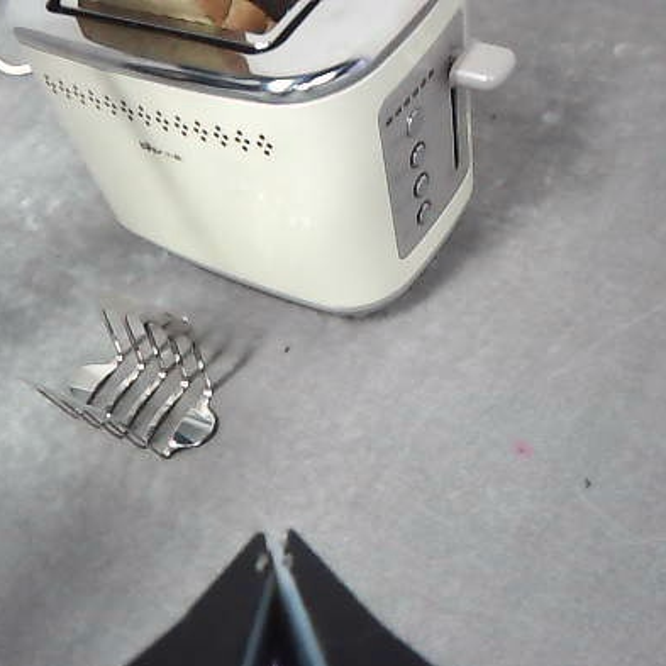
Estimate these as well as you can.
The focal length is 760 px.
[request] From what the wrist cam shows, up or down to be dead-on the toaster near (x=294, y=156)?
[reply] up
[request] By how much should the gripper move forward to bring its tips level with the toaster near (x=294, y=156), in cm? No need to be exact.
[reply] ~28 cm
